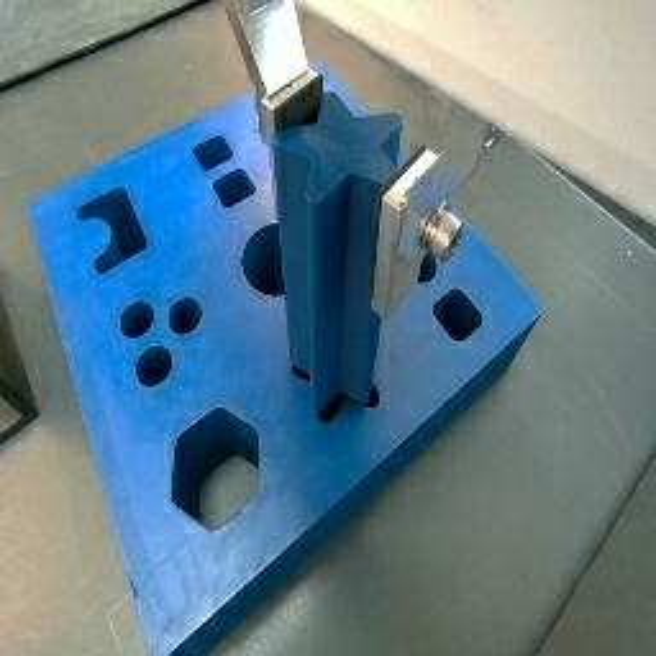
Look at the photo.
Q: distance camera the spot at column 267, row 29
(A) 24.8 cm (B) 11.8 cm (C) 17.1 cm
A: B
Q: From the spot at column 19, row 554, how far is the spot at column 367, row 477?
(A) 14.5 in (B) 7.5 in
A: B
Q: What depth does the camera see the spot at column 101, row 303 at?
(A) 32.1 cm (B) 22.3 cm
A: B
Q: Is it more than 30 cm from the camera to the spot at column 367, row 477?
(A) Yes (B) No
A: B
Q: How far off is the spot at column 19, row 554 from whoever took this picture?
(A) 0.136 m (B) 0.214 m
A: B
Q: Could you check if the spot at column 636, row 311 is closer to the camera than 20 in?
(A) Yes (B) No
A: A
